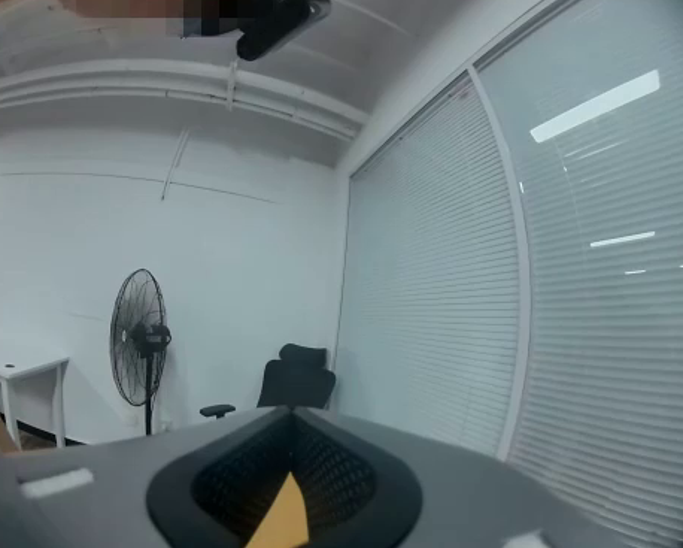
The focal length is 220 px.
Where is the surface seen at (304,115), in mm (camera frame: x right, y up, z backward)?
(-228, 1213, -1549)

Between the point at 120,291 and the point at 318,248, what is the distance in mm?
1500

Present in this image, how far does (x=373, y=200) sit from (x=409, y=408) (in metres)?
1.159

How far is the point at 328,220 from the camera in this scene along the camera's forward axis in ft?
6.343

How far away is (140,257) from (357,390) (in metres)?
1.698

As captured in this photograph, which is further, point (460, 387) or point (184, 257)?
point (184, 257)

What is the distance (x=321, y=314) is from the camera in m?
1.757

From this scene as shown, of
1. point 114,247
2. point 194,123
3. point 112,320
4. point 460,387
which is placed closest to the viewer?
point 460,387

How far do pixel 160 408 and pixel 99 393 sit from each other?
0.488 meters

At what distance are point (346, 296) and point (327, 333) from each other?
1.088ft

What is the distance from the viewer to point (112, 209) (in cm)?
113.0

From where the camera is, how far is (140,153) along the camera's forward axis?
1.282 meters

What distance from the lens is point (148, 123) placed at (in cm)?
133.0

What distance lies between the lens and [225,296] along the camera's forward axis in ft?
4.745

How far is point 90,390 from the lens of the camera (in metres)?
0.834

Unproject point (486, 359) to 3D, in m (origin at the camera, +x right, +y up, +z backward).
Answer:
(0.473, -0.254, -0.654)

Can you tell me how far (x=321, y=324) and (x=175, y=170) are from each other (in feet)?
5.589

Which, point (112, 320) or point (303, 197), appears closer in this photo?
point (112, 320)

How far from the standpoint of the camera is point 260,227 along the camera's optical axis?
1649mm

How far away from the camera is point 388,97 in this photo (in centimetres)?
138.8

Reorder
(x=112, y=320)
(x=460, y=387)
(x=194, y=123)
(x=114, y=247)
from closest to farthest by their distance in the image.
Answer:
(x=460, y=387) → (x=112, y=320) → (x=114, y=247) → (x=194, y=123)

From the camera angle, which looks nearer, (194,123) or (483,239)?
(483,239)

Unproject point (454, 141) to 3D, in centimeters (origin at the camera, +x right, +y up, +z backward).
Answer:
(50.6, 57.7, -91.2)
